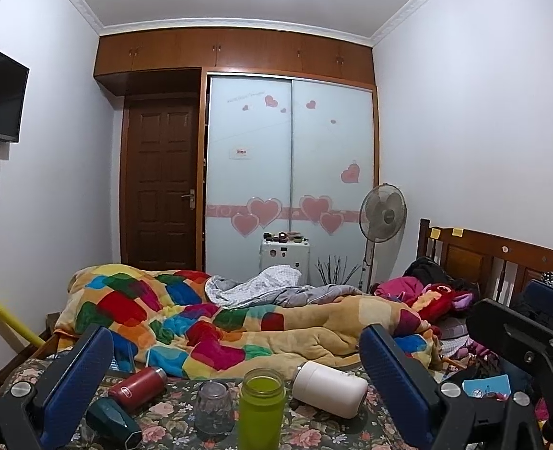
[INFO] the dark green cup at 113,419 camera distance (millimetres): 339
[INFO] Euclidean the green bottle at 259,419–the dark green cup at 113,419 (millimetres): 244
[INFO] the white cup at 327,387 camera range (millimetres): 472
[INFO] depth gap the spot at pixel 149,41 vs the green bottle at 259,419 (millimetres): 1753
[INFO] the red flask at 138,384 range from camera (millimetres): 450
[INFO] shallower of the spot at pixel 29,50 and the spot at pixel 390,162: spot at pixel 29,50
